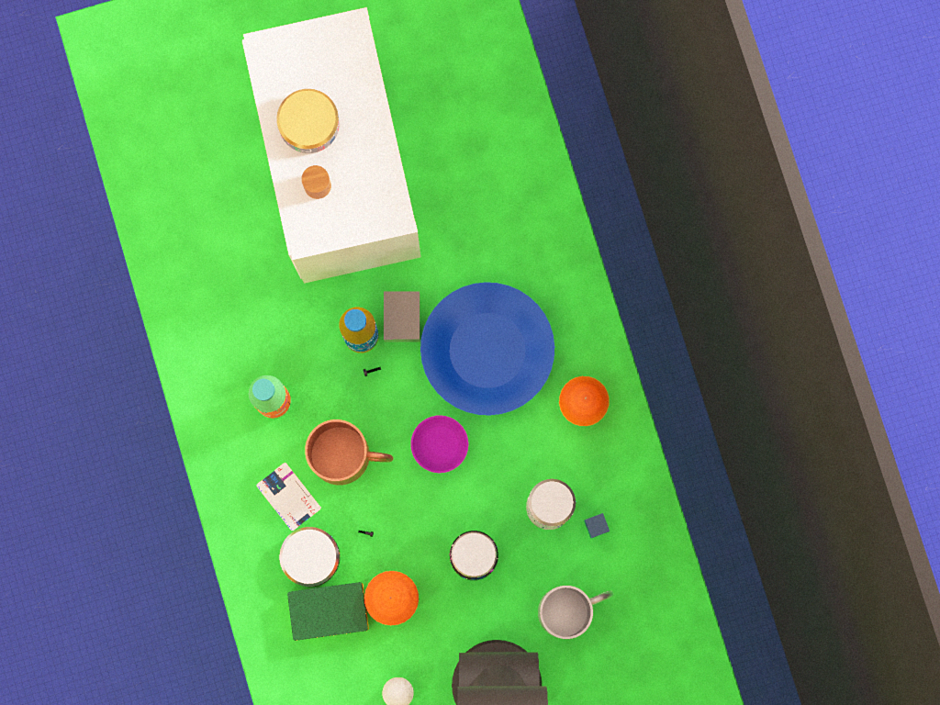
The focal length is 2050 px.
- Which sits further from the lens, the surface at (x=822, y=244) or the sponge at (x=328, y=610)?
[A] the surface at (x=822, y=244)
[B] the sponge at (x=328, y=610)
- [B]
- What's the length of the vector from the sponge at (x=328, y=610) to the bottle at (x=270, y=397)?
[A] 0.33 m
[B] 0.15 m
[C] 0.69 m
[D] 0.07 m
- [A]
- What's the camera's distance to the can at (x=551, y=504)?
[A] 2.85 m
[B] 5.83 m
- [A]
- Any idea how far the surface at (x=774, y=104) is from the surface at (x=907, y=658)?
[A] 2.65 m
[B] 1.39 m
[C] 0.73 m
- [C]
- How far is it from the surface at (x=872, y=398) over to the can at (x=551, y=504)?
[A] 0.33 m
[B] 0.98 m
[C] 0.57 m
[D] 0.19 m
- [C]
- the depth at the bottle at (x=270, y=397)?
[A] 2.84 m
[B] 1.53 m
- [A]
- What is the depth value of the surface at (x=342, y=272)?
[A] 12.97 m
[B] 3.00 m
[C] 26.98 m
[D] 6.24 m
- [B]
